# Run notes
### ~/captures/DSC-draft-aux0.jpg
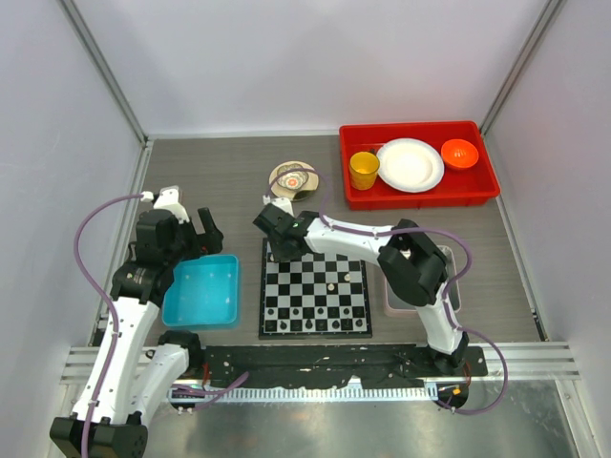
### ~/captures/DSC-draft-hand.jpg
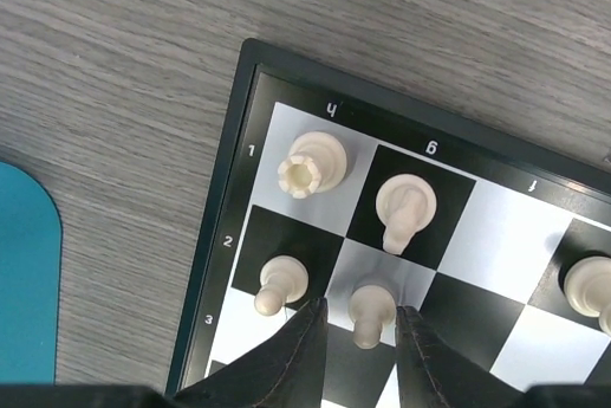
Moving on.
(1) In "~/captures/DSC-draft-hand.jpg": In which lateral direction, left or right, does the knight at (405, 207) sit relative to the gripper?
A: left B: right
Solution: B
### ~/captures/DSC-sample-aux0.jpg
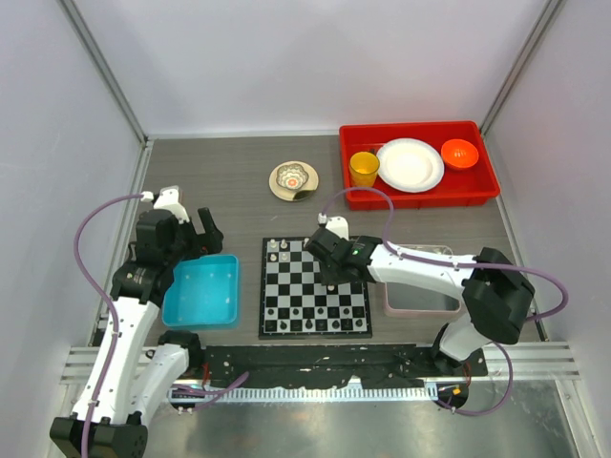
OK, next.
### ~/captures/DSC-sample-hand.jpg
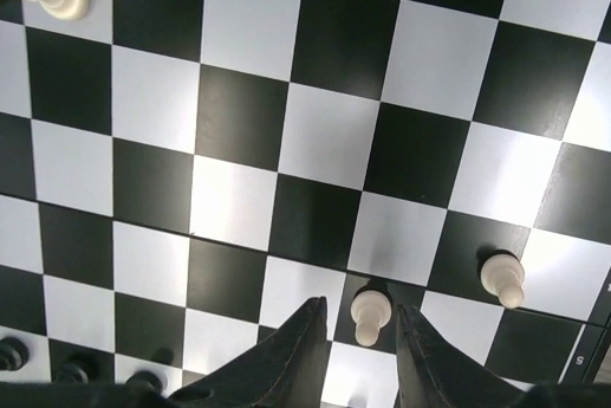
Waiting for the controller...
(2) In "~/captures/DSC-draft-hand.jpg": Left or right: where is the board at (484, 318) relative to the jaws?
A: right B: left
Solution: A
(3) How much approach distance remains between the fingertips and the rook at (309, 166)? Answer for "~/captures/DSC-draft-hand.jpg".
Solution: 0.9 cm
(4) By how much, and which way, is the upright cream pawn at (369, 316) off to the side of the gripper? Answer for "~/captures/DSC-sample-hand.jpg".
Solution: 0.3 cm right
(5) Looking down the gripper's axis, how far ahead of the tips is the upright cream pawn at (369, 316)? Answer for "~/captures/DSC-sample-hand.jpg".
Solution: 1.2 cm
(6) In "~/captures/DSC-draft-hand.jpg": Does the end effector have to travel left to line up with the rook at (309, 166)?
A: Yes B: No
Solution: A
